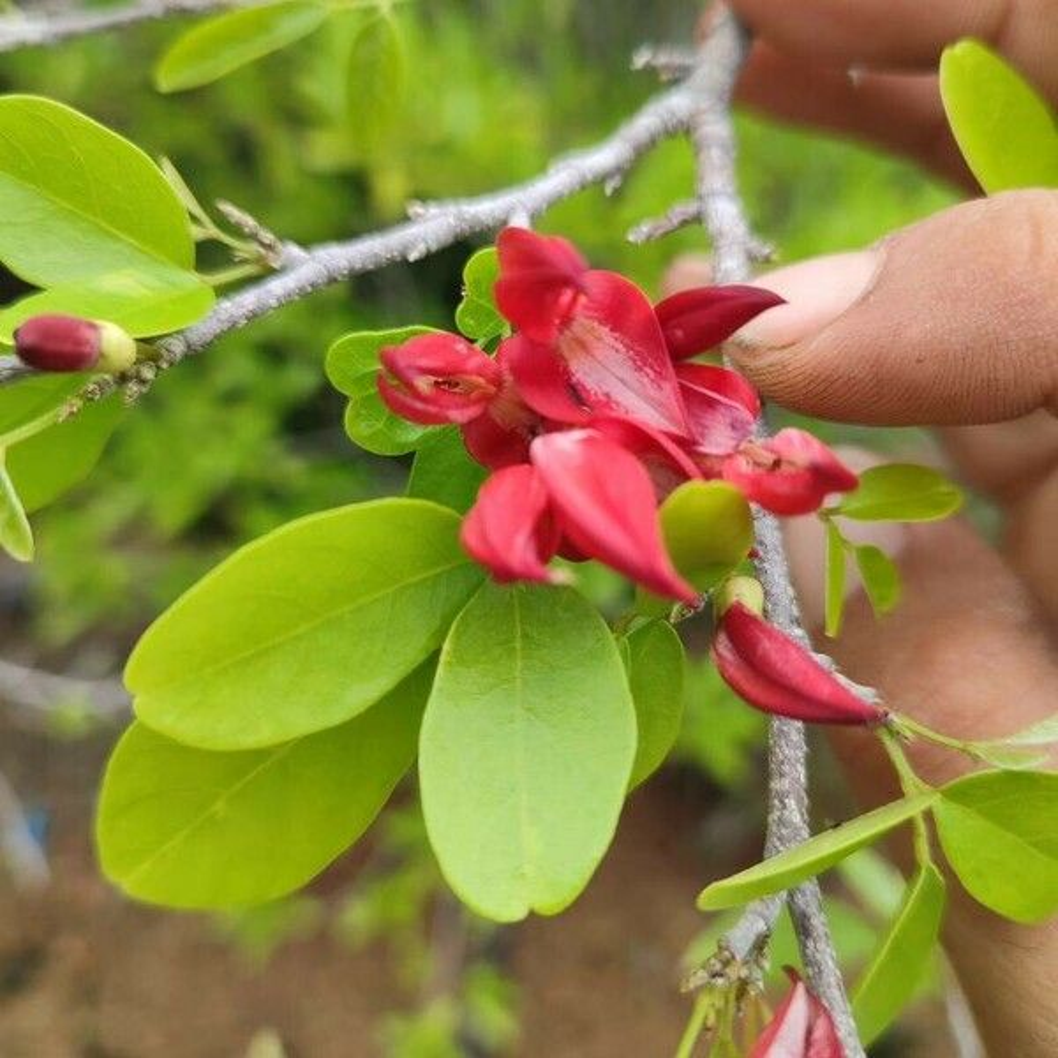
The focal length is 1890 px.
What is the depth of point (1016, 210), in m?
0.223
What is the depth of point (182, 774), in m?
0.181
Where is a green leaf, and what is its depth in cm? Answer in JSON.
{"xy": [302, 626], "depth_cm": 17.0}
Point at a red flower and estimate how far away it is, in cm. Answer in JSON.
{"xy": [577, 512], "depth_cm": 15.7}
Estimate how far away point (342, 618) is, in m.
0.172
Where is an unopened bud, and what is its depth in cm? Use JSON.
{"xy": [73, 344], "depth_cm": 16.8}
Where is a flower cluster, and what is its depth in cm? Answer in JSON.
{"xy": [598, 415], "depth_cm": 17.3}
